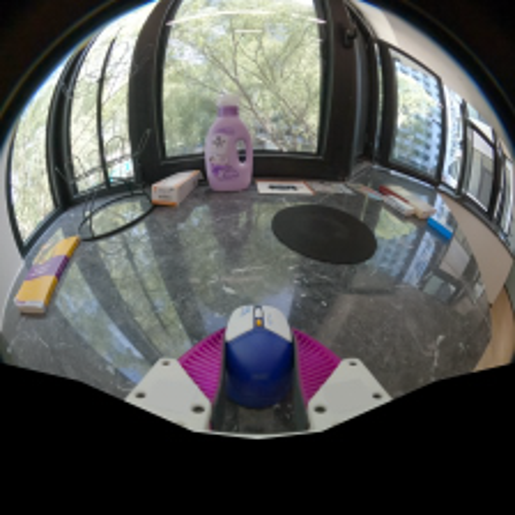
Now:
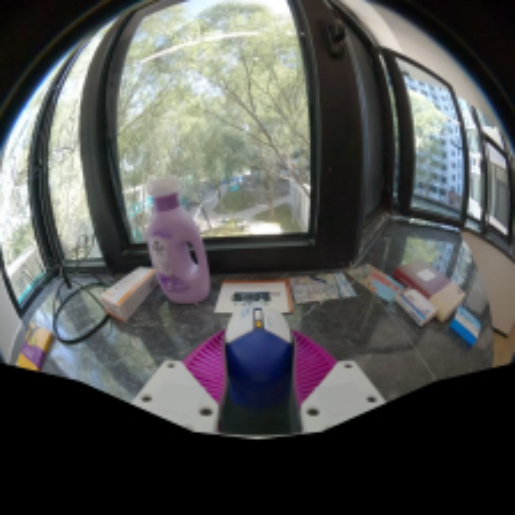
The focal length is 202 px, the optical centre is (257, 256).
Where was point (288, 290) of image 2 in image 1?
[307, 186]
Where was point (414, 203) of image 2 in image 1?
[393, 160]
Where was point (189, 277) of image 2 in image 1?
[239, 167]
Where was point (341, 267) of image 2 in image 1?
[340, 181]
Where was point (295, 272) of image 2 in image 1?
[308, 179]
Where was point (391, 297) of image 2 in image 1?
[380, 198]
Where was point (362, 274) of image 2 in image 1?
[356, 186]
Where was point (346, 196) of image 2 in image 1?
[345, 130]
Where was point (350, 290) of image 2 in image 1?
[350, 191]
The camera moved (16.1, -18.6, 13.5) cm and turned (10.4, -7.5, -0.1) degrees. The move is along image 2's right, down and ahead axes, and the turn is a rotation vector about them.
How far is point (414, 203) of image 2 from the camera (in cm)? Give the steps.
Same point in image 1: (393, 160)
Lens distortion: too large to triangulate
Estimated depth ≈ 88.0 cm
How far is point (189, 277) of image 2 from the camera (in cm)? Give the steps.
Same point in image 1: (239, 167)
Lens distortion: too large to triangulate
Estimated depth ≈ 40.0 cm
